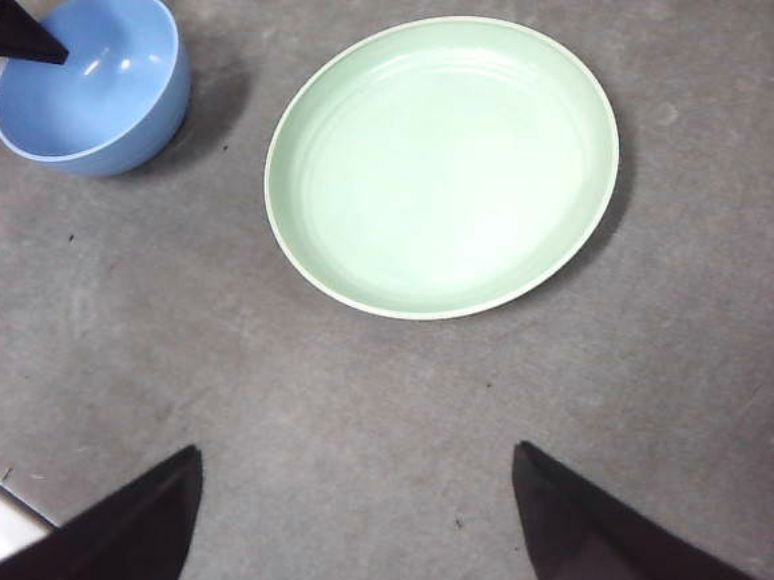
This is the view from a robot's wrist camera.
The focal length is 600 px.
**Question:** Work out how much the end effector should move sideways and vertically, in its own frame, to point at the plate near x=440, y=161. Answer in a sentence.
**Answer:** In the tool frame, pointing the fingers straight at the plate near x=440, y=161 calls for a shift of 5.1 centimetres to the right and 2.9 centimetres up.

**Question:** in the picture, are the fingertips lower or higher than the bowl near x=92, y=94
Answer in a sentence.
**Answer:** In the picture, the fingertips appear lower than the bowl near x=92, y=94.

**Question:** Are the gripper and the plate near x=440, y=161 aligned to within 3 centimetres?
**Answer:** no

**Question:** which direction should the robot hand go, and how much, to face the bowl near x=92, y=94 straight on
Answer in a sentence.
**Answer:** Move 19.6 centimetres to the left and 6.5 centimetres up.

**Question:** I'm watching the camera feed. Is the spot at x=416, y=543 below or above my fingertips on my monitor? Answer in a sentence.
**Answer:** The spot at x=416, y=543 appears below the fingertips in the image.

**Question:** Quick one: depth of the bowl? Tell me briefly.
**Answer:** Somewhere near 45.0 centimetres.

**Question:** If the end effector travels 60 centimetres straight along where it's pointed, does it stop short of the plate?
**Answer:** no

